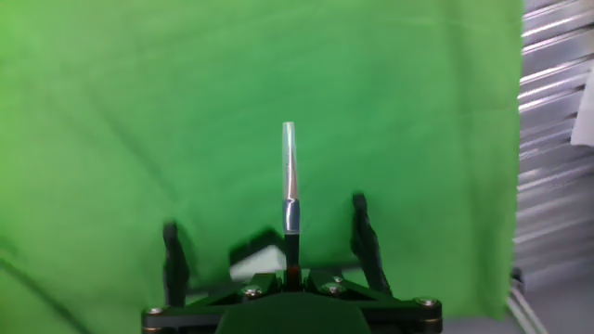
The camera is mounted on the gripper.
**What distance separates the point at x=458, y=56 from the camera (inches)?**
About 17.9 in

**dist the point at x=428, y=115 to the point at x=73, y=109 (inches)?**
About 15.4 in

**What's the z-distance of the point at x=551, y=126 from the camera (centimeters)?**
About 56.3 cm

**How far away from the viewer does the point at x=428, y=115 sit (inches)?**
About 20.0 in

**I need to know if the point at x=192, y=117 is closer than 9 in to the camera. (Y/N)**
N

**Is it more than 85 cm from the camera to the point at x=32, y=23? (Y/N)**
N

